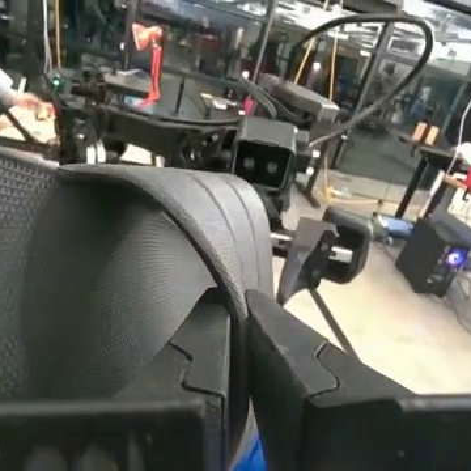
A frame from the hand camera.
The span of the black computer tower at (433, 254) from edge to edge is 496 millimeters.
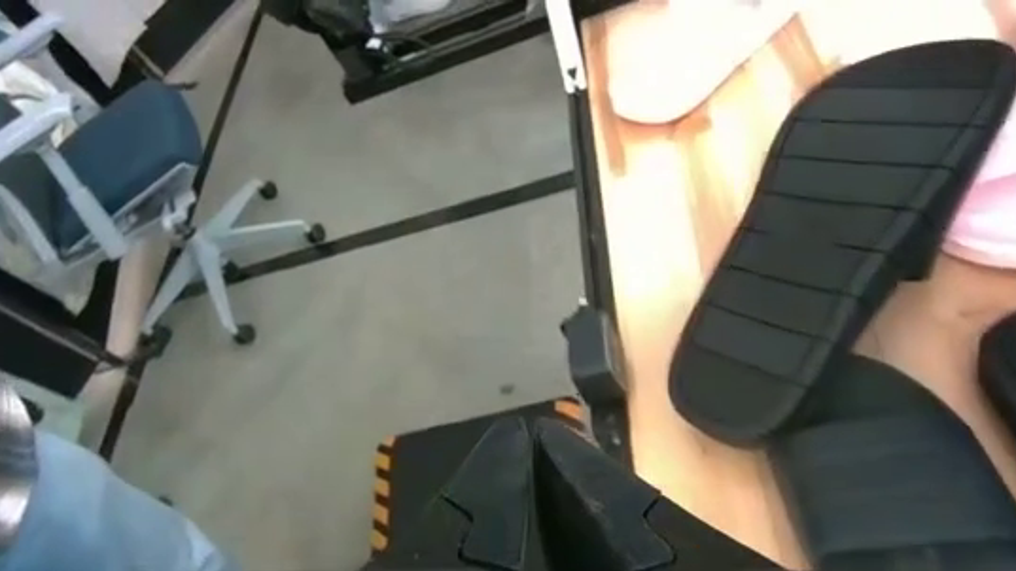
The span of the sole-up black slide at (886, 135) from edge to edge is 102 millimeters.
